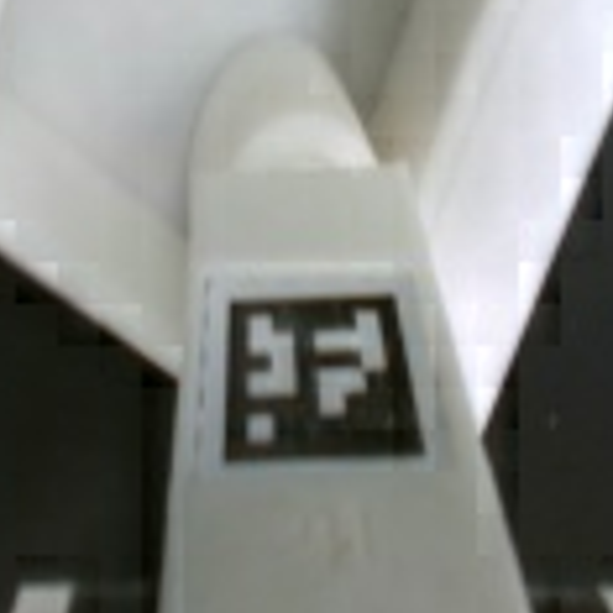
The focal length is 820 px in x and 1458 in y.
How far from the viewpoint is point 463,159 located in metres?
0.131

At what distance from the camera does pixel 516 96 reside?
0.129 metres

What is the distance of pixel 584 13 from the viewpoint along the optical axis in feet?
0.416

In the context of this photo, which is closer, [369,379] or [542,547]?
[369,379]

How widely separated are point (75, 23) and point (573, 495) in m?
0.122

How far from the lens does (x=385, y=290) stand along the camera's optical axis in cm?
8.7

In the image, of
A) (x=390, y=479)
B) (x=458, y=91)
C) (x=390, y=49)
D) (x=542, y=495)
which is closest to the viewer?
(x=390, y=479)

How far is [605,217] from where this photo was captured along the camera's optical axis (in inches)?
6.80

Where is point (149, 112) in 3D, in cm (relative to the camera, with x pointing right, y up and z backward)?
(-2.8, 2.0, -14.6)

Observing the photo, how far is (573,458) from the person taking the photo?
0.187 metres

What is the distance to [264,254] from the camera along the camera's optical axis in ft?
0.296

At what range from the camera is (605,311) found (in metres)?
0.179

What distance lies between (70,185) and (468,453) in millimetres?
84

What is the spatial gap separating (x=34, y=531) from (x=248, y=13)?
7.3 cm

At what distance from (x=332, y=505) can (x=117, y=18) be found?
87 mm

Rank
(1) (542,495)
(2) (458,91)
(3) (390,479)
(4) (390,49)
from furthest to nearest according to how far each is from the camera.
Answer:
(1) (542,495)
(4) (390,49)
(2) (458,91)
(3) (390,479)

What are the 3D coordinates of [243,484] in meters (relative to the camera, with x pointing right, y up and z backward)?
(-0.005, -0.009, -0.072)

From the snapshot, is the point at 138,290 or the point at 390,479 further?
the point at 138,290

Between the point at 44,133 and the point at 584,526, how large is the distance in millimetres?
127

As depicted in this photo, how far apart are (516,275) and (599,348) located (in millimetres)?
54

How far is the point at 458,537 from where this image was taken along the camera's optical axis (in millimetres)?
70

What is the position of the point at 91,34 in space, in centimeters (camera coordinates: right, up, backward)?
(-3.7, 2.7, -14.1)

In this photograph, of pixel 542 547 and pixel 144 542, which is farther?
pixel 542 547
